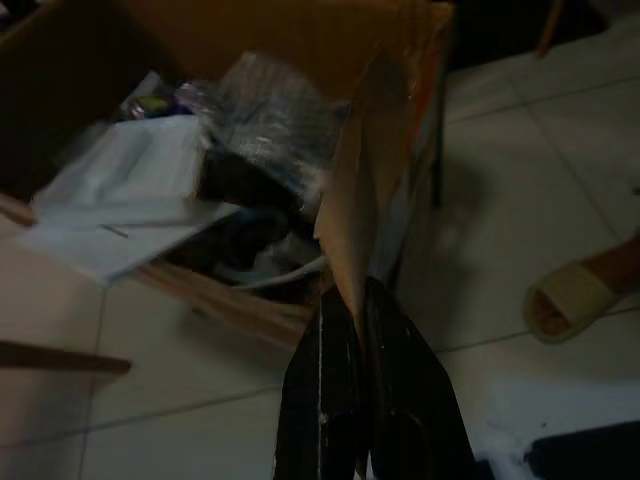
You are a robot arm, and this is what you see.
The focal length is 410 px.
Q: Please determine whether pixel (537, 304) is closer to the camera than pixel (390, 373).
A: Nope
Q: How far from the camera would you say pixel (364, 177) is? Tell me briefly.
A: Relative to the camera, pixel (364, 177) sits at a depth of 0.113 m.
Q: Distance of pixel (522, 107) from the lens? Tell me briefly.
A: Pixel (522, 107) lies at roughly 1.027 m from the camera.
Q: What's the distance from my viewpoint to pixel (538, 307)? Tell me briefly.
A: Pixel (538, 307) is at a depth of 0.737 m.
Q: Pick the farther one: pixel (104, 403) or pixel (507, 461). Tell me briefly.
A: Of pixel (104, 403) and pixel (507, 461), the one farther from the camera is pixel (104, 403).
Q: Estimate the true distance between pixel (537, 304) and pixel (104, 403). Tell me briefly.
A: A straight line from pixel (537, 304) to pixel (104, 403) would be 0.957 m long.
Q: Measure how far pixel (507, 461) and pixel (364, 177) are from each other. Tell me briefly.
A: A straight line from pixel (507, 461) to pixel (364, 177) would be 0.688 m long.
